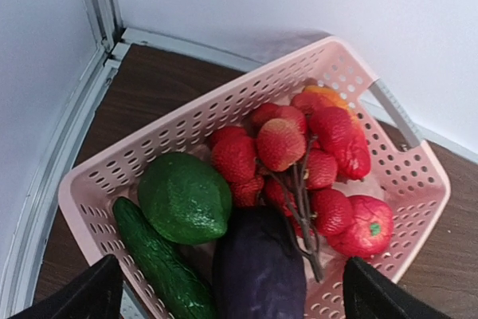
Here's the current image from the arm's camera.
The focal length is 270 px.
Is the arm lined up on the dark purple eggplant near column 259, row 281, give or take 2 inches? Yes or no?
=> No.
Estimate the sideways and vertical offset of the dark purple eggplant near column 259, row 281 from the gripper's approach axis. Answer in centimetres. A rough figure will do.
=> To center the dark purple eggplant near column 259, row 281 on the tool axis, the gripper moves 2 centimetres right and 6 centimetres down.
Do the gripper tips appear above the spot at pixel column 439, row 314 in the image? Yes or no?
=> Yes.
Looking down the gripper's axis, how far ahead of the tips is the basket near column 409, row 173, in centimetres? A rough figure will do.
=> Only counting the approach direction, the basket near column 409, row 173 is forward of the fingertip plane by 15 centimetres.
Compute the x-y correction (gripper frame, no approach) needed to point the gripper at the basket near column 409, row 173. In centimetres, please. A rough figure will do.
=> To line the gripper up with the basket near column 409, row 173 in its own frame, it should move 19 centimetres right and 5 centimetres down.
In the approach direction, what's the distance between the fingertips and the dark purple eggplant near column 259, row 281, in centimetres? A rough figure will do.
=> Moving straight along its axis, the tool tip reaches the level of the dark purple eggplant near column 259, row 281 after 4 centimetres.
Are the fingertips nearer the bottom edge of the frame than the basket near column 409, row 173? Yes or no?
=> Yes.
